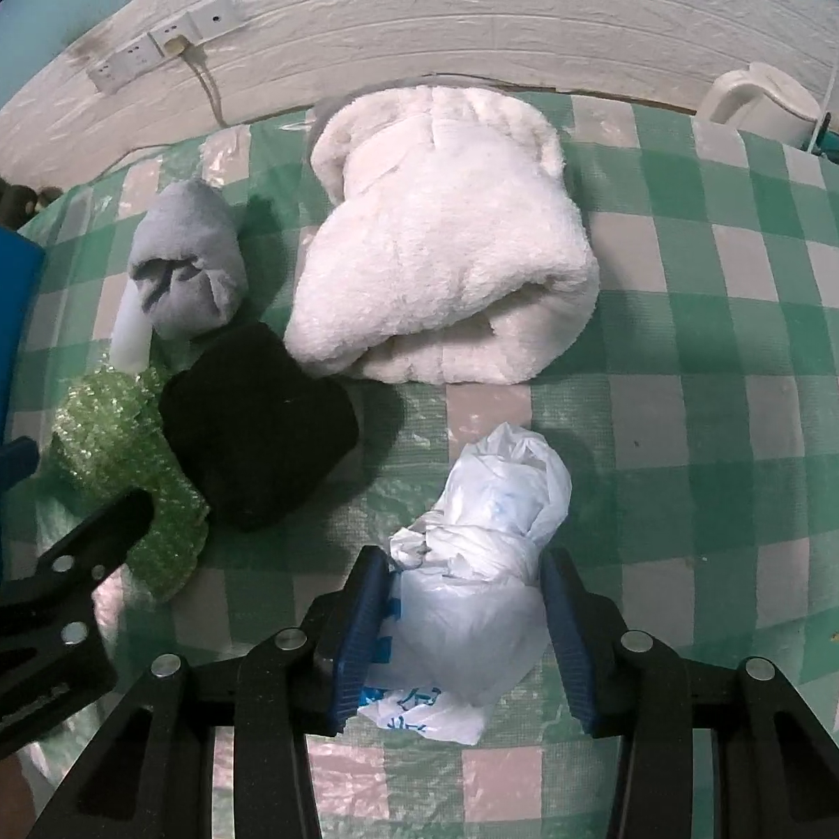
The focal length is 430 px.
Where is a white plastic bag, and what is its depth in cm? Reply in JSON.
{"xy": [468, 634], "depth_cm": 9.7}
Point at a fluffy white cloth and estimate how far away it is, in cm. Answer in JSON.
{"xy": [452, 266], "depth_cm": 8.4}
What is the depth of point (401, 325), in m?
0.098
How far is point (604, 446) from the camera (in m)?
0.147
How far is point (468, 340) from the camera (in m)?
0.123
